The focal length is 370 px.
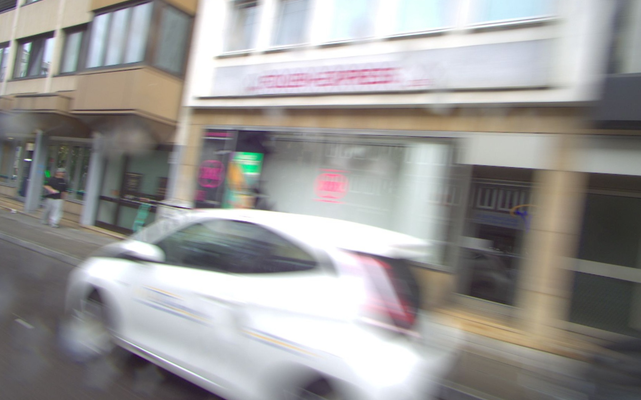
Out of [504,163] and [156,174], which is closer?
[504,163]

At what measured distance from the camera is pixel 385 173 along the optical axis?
6.90 meters

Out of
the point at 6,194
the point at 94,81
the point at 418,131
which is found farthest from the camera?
the point at 6,194

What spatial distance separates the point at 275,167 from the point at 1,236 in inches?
248

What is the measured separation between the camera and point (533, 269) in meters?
5.80

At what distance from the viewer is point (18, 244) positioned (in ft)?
24.7

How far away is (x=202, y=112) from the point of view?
8507mm

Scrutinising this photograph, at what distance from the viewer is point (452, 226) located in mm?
5575

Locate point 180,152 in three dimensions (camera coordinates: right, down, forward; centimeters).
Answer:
(-337, -109, 879)

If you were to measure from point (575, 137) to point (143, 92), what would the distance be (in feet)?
26.7

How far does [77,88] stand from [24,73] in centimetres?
790

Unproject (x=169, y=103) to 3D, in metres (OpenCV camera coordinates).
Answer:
(-3.55, -2.19, 8.67)

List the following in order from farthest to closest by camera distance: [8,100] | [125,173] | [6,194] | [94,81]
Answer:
[6,194], [8,100], [125,173], [94,81]

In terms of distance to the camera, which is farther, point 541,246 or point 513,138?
point 513,138

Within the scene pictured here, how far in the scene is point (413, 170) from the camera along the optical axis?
607 cm

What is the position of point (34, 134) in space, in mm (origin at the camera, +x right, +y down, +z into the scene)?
(-9894, -2184, 12589)

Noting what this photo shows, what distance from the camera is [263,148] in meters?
7.61

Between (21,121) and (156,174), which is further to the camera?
(21,121)

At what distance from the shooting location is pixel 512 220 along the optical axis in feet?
27.1

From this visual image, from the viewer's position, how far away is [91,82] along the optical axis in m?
9.20

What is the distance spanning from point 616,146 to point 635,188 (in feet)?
3.55

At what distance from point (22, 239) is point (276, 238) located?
7.96 m

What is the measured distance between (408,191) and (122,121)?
6.92m
